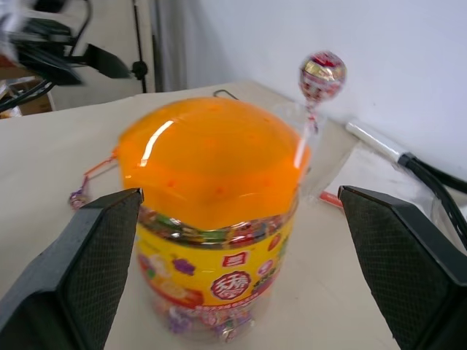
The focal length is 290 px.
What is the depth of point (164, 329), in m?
0.29
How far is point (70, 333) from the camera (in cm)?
5.8
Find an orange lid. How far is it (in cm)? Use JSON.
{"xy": [209, 160], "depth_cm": 17.6}
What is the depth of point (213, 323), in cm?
26.3
